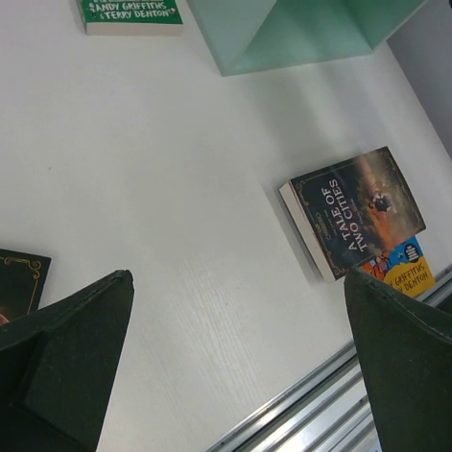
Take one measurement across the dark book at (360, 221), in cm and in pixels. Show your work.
Physical span ~ 14.2 cm
Endpoints: (332, 166), (377, 255)
Apparent span = sqrt((377 - 332)**2 + (255 - 166)**2) = 100 px
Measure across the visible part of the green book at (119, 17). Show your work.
Physical span ~ 13.3 cm
Endpoints: (82, 17), (180, 17)
Apparent span = 180 - 82 = 98 px
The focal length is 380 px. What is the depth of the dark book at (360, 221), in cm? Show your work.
Depth = focal length * physical span / apparent span = 380 * 14.2 / 100 = 54.0 cm
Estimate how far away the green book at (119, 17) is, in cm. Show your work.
Depth = focal length * physical span / apparent span = 380 * 13.3 / 98 = 51.6 cm
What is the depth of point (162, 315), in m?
0.425
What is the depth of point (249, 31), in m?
0.476
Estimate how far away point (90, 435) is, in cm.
10.9
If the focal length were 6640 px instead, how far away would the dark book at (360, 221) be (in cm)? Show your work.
Depth = focal length * physical span / apparent span = 6640 * 14.2 / 100 = 942.9 cm
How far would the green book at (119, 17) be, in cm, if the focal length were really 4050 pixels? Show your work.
Depth = focal length * physical span / apparent span = 4050 * 13.3 / 98 = 549.6 cm
